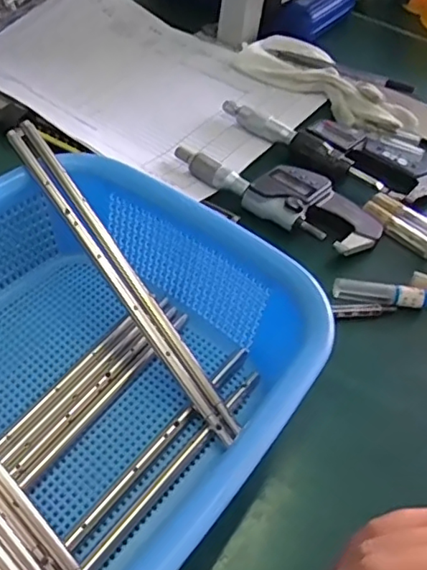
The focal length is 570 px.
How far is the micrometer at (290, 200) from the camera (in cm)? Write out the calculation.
Endpoints: (177, 147), (381, 236)
True size ~ 16.8 cm
Apparent size = sqrt((381 - 177)**2 + (236 - 147)**2) = 223 px
Depth = focal length * true size / apparent size = 570 * 16.8 / 223 = 42.9 cm
